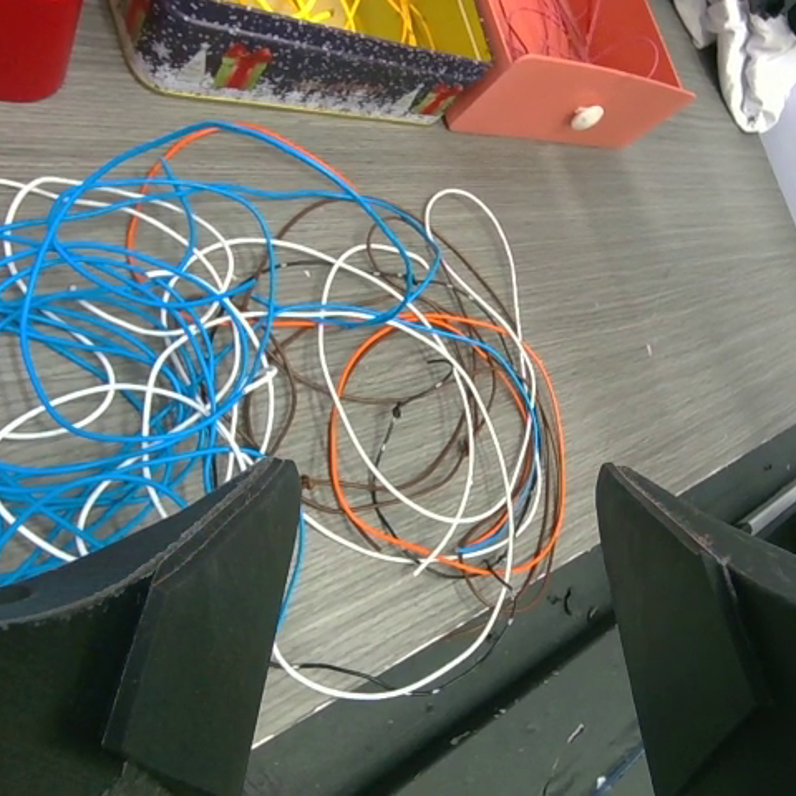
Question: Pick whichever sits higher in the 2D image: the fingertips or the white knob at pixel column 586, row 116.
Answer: The white knob at pixel column 586, row 116 is higher in the 2D image.

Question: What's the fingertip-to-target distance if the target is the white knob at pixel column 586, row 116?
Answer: I estimate 33.4 cm.

